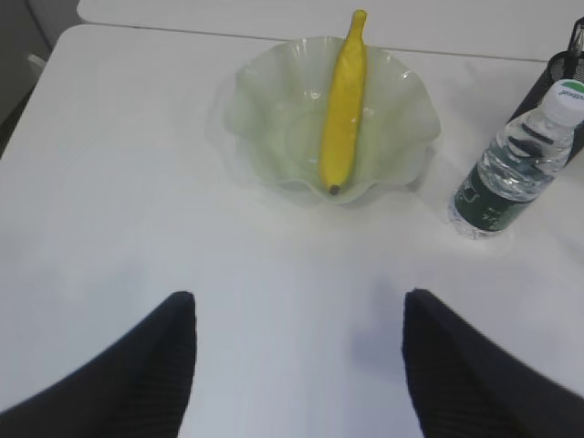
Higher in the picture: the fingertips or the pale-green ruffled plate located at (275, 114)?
the pale-green ruffled plate located at (275, 114)
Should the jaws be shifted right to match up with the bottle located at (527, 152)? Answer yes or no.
yes
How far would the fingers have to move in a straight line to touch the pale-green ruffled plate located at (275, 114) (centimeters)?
41.1
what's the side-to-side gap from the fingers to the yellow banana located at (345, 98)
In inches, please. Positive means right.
2.0
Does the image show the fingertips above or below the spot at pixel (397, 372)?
above
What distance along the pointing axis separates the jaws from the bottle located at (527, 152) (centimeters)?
24.2
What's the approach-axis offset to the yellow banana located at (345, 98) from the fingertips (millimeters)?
390
